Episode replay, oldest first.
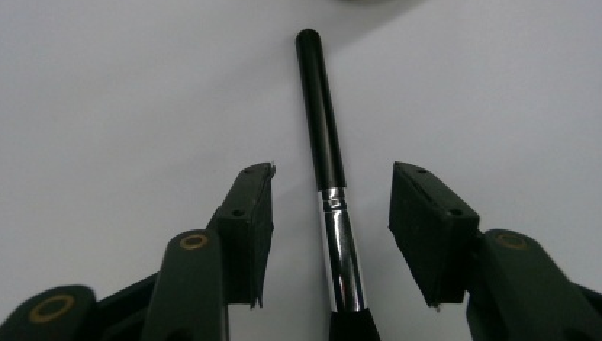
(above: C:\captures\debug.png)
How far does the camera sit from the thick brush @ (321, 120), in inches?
approximately 5.3 inches
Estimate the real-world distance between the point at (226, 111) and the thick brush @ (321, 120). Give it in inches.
approximately 1.7 inches
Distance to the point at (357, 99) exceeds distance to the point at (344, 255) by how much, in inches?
approximately 0.8 inches
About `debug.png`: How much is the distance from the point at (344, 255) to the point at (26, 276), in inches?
approximately 5.2 inches
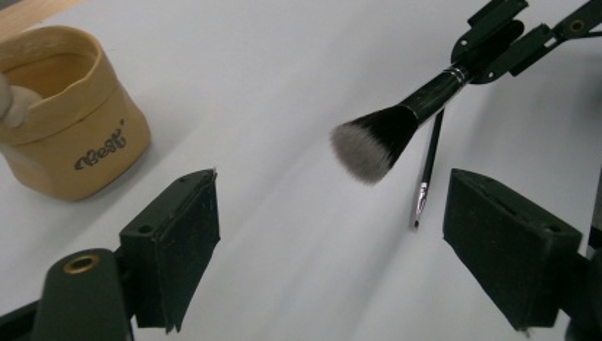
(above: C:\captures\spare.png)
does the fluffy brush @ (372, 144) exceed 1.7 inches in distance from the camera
yes
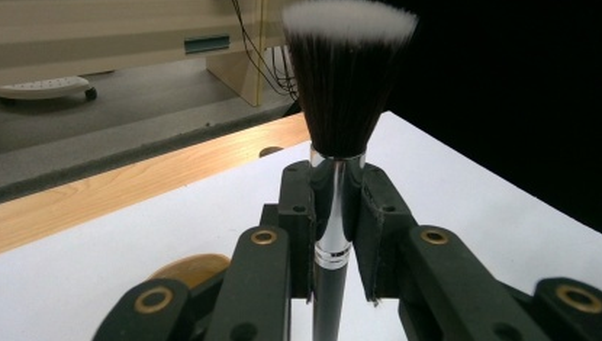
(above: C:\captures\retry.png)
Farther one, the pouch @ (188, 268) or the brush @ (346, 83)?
the pouch
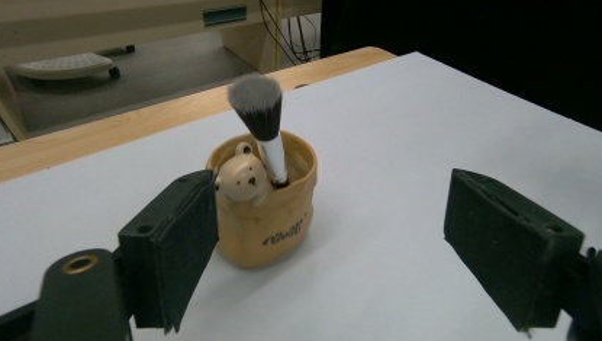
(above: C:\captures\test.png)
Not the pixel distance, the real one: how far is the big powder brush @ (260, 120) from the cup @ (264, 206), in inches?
approximately 2.9 inches
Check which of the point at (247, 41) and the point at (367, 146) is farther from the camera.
the point at (247, 41)
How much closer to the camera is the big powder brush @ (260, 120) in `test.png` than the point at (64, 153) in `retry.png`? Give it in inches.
45.4 inches
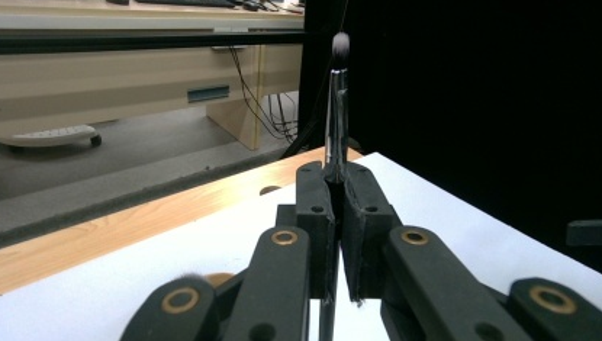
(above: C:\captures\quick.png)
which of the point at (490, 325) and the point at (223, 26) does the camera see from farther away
the point at (223, 26)
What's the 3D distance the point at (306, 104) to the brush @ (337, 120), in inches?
approximately 59.9 inches
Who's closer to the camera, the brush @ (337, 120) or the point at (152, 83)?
the brush @ (337, 120)
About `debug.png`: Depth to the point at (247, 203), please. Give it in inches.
approximately 3.0 inches
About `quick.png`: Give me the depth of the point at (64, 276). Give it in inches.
approximately 13.1 inches
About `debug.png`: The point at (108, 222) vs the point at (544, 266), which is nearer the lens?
the point at (544, 266)
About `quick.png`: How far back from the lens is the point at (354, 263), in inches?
approximately 3.3 inches
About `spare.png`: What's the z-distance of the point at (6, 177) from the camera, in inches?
approximately 8.6 inches
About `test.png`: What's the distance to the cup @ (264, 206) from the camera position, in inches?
approximately 7.9 inches
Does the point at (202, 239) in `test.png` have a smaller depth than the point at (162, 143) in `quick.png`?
yes
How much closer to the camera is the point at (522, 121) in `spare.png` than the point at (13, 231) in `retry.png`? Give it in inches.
2.4 inches
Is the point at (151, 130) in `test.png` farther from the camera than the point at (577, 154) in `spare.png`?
yes
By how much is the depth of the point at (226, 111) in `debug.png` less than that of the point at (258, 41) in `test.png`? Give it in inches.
62.4 inches
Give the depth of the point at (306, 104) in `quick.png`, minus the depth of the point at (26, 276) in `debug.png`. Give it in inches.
57.0 inches
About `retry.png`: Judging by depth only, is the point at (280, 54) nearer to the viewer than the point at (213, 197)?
no
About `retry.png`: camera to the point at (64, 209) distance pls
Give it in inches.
approximately 13.9 inches
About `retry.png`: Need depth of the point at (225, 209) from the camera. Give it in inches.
approximately 14.1 inches
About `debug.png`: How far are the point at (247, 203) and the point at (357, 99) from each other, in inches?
approximately 3.4 inches
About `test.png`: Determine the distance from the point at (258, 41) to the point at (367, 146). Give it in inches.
approximately 61.1 inches
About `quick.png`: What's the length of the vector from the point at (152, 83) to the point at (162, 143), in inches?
approximately 21.8 inches
